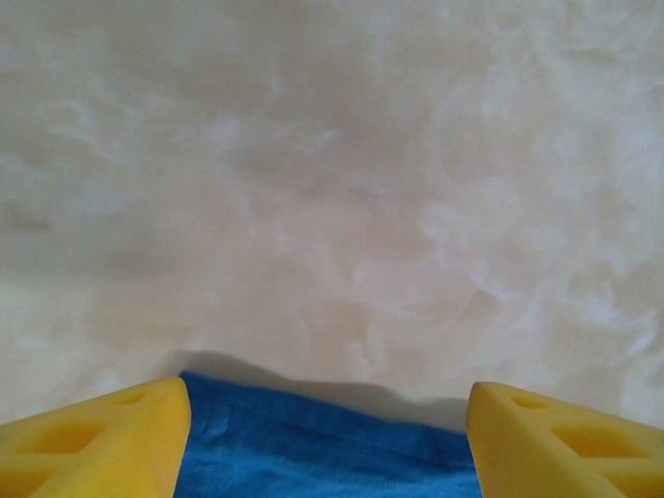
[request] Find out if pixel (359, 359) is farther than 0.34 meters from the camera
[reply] no
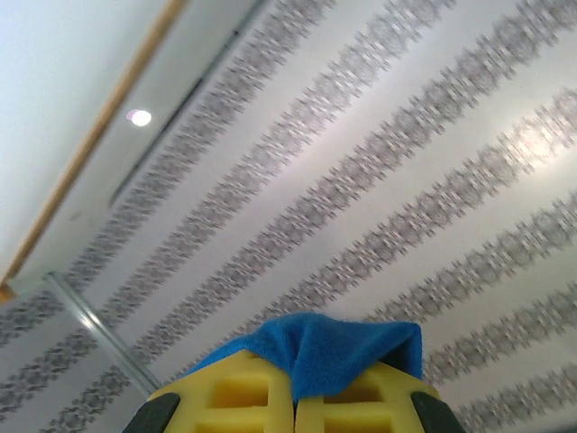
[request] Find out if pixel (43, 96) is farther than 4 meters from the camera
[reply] no
